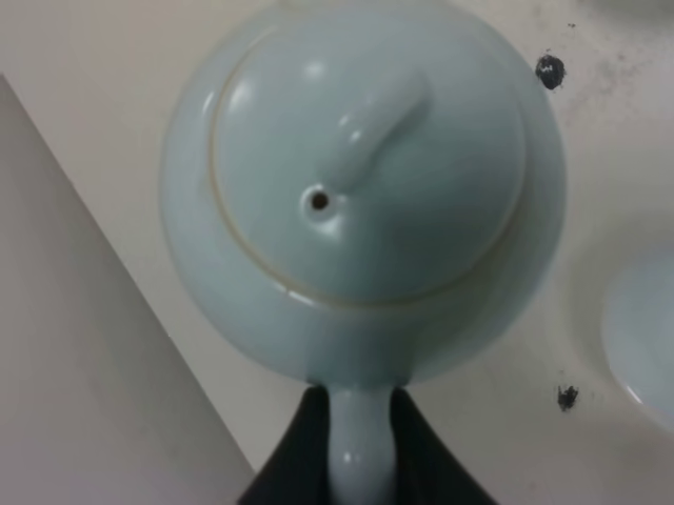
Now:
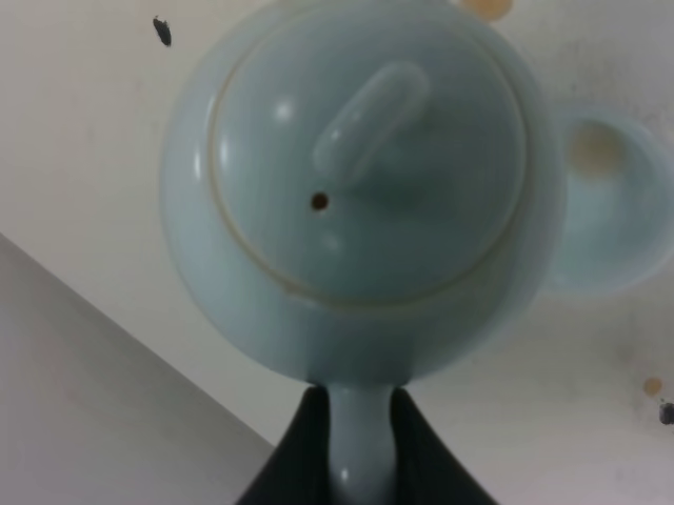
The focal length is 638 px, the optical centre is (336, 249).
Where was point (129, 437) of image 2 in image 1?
[136, 440]
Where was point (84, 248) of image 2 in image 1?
[165, 240]
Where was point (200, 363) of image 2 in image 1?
[233, 390]
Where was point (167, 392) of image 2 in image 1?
[188, 409]
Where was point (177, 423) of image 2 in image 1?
[187, 443]
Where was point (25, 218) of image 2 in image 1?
[120, 194]
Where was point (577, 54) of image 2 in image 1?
out of view
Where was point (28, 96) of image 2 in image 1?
[175, 81]
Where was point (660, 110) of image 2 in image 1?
out of view
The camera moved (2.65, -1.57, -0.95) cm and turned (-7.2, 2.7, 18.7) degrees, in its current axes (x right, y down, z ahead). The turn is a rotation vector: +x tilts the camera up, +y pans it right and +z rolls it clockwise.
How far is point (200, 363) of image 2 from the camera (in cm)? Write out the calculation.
In image 1: (233, 390)
Lens distortion: small
Without the rotation = (233, 390) rotated by (7.2, -2.7, -18.7) degrees = (242, 340)
Shift in x = 242 − 200 = 42 px
Pixels from centre = 242 − 336 = -94 px
Depth = (focal length × move right − pixels from centre × move ahead) / shift = (638 × 2.65 − (-94) × (-0.95)) / 42 = (1690.7 − 89.3) / 42 = 1601.4 / 42 = 38.1 cm
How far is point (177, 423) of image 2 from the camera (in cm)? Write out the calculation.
In image 1: (187, 443)
Lens distortion: small
Without the rotation = (187, 443) rotated by (7.2, -2.7, -18.7) degrees = (217, 402)
Shift in x = 217 − 177 = 40 px
Pixels from centre = 217 − 336 = -119 px
Depth = (focal length × move right − pixels from centre × move ahead) / shift = (638 × 2.65 − (-119) × (-0.95)) / 40 = (1690.7 − 113.05) / 40 = 1577.65 / 40 = 39.4 cm
